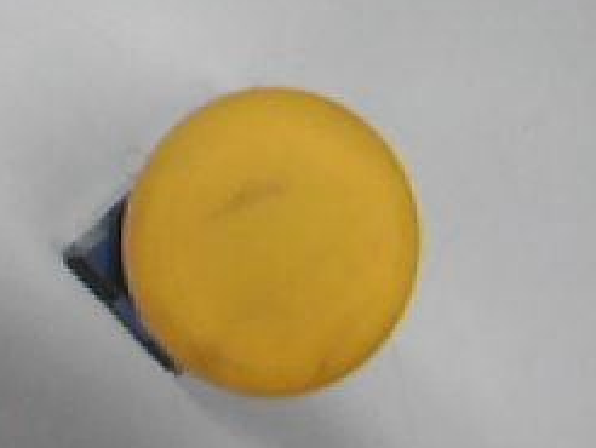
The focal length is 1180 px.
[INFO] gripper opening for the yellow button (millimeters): 38
